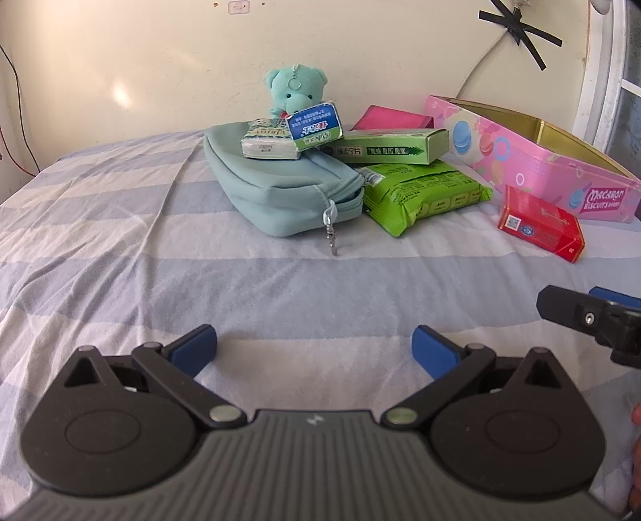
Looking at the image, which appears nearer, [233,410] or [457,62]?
[233,410]

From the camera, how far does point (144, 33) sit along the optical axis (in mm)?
336

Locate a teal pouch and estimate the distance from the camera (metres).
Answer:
(280, 188), 0.185 metres

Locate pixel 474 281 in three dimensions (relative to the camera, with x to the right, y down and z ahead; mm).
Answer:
(108, 16, 180)

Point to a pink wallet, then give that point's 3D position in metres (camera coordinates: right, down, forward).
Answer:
(391, 118), at (0.104, -0.186, 0.359)

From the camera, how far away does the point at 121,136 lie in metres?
0.455

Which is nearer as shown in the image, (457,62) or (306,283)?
(306,283)

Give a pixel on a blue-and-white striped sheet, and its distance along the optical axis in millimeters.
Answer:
[120,248], 198 millimeters

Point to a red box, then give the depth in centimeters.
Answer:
[540,228], 20.0 centimeters

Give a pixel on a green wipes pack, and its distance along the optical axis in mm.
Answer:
(424, 192), 220 mm

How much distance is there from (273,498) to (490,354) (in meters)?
0.080

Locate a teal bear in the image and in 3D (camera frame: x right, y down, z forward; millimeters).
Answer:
[294, 88], at (-24, -220, 344)

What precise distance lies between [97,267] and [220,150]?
0.155 meters

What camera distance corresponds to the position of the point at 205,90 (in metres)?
0.427

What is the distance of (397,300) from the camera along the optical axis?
169 mm

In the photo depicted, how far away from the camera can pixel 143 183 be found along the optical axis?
29.0 centimetres

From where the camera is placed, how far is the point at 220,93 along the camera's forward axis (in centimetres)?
43.4

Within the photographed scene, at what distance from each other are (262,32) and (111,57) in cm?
28.0

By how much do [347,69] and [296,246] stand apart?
1.244 ft

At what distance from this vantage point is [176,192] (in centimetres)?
26.9

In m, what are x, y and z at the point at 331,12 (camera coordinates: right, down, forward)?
(0.029, -0.389, 0.354)

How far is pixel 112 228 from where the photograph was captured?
0.734ft

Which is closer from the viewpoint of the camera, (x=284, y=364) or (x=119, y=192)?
(x=284, y=364)
